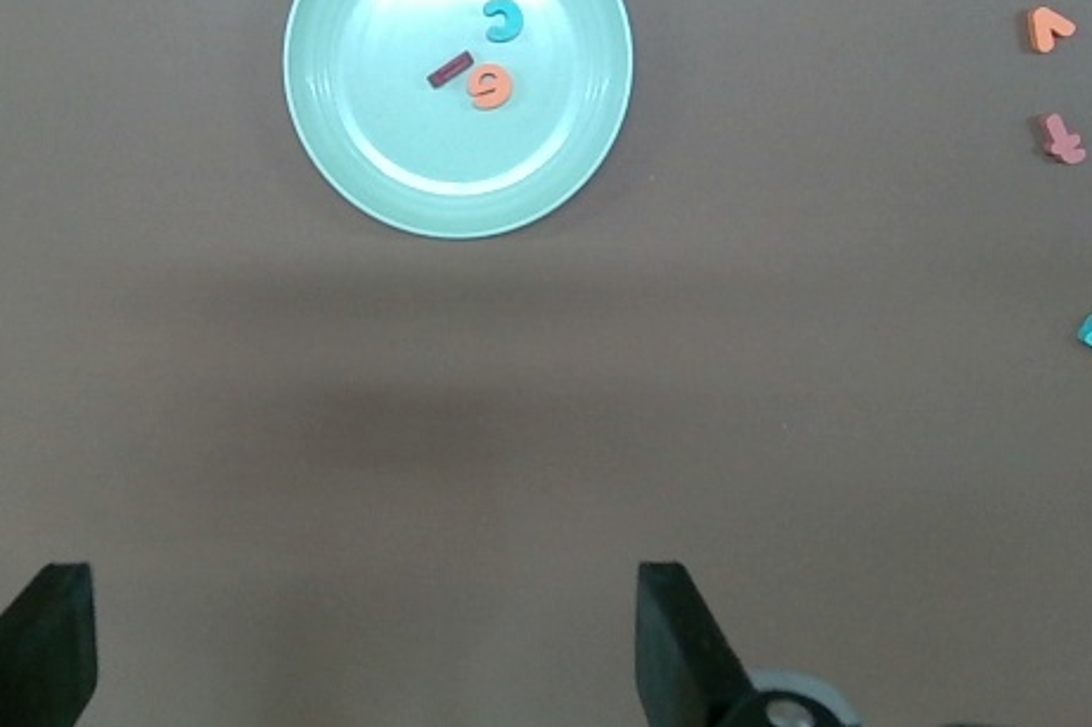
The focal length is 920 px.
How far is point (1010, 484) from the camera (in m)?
0.577
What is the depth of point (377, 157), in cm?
54.6
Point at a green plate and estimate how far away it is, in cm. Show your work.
Position in the image: (389, 1)
Edge pixels: (285, 62), (631, 62)
Size in the image = 631 − 285 = 346 px
True size ≈ 19.6 cm
Distance from the camera = focal length × true size / size in the image = 920 × 19.6 / 346 = 52.1 cm
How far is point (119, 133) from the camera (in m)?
0.556
